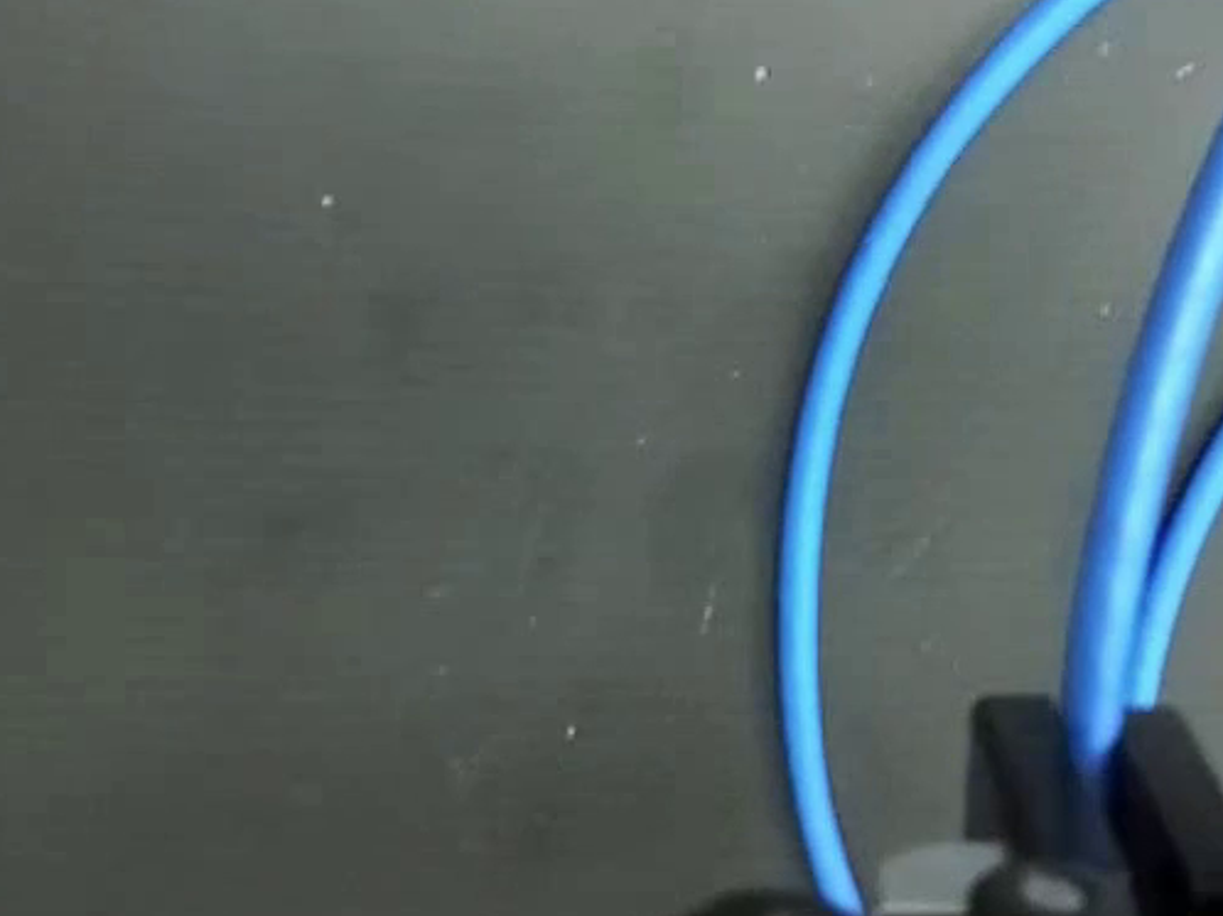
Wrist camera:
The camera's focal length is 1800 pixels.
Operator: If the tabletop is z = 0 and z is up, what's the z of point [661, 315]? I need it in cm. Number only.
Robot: 0.0
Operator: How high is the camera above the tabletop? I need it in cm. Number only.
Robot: 27.3
